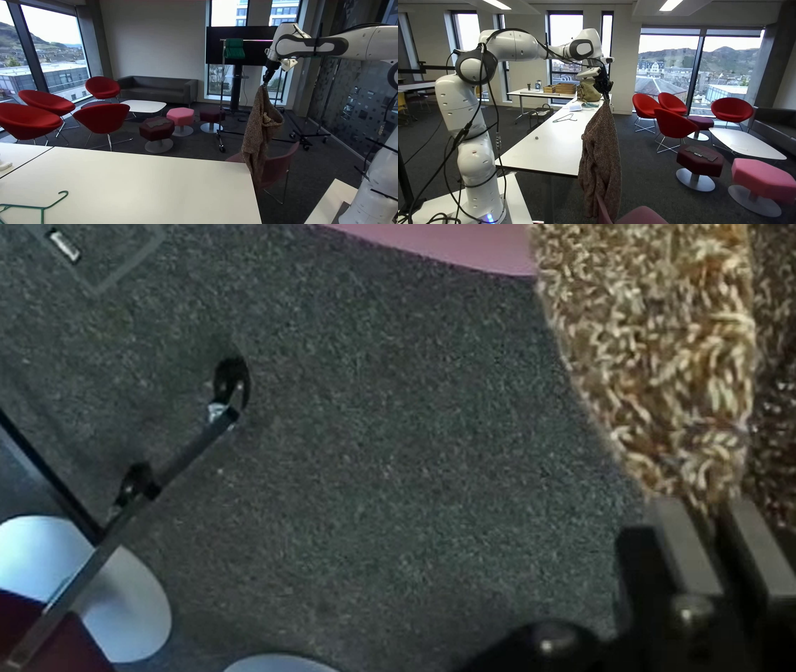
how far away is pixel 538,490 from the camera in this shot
From the lens, pixel 538,490 is about 1.82 m away.
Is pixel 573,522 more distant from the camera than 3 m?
no
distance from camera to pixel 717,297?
As far as I can tell, pixel 717,297 is 0.16 m from the camera.
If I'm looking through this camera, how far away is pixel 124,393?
Pixel 124,393 is at a depth of 1.99 m.
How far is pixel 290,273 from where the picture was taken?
The camera's distance to pixel 290,273 comes out to 1.71 m.
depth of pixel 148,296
In camera coordinates, pixel 148,296 has a depth of 1.83 m.
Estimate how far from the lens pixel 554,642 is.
In this image, the depth of pixel 554,642 is roughly 0.12 m.
